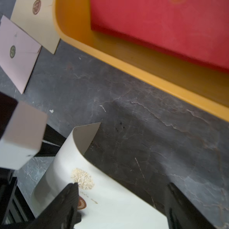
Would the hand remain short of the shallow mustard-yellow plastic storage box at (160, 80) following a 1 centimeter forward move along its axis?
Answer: yes
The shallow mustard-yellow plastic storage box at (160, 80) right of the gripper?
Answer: yes
